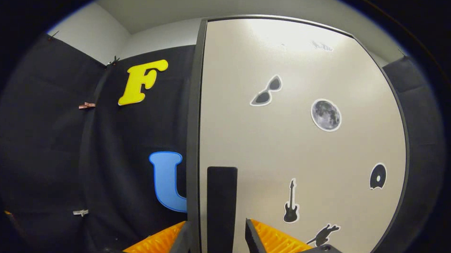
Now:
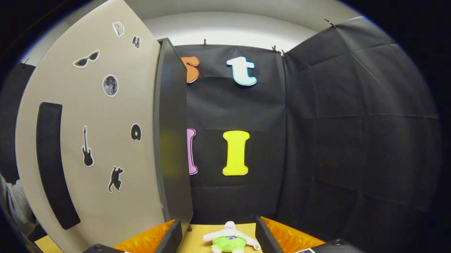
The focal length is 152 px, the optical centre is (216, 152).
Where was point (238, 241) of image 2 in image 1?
out of view
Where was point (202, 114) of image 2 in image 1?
hidden
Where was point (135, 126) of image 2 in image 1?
moved
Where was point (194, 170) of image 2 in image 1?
hidden
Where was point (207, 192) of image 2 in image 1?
hidden
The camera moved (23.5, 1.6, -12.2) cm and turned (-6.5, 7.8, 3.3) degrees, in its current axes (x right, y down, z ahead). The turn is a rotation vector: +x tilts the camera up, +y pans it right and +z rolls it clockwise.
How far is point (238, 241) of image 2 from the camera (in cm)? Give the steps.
Same point in image 1: out of view, so can't triangulate
Depth ≈ 23.3 cm
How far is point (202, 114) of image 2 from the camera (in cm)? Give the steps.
Same point in image 1: hidden, so can't triangulate
Depth ≈ 38.0 cm
